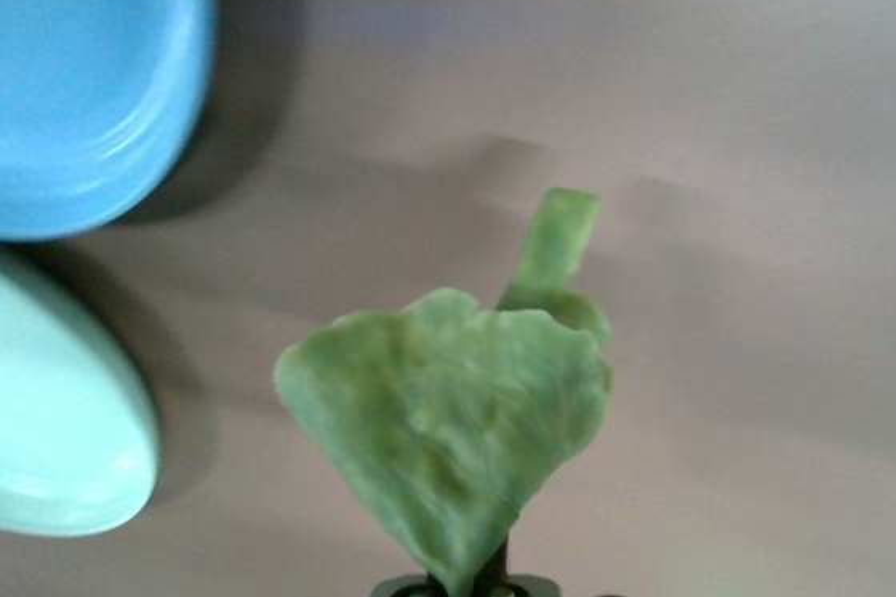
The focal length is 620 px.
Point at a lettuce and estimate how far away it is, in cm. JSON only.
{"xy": [445, 404], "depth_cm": 12.6}
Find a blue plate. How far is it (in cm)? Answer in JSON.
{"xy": [104, 10], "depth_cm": 17.2}
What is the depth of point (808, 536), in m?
0.272
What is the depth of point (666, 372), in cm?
23.0
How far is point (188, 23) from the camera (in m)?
0.160
